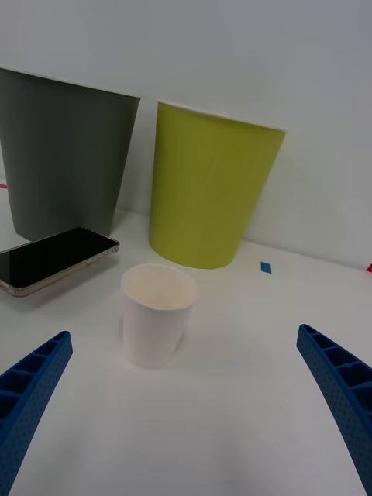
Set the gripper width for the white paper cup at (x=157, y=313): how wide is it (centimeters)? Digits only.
6
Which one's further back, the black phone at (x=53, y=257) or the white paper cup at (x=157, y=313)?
black phone
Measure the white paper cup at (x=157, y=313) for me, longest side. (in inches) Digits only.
4
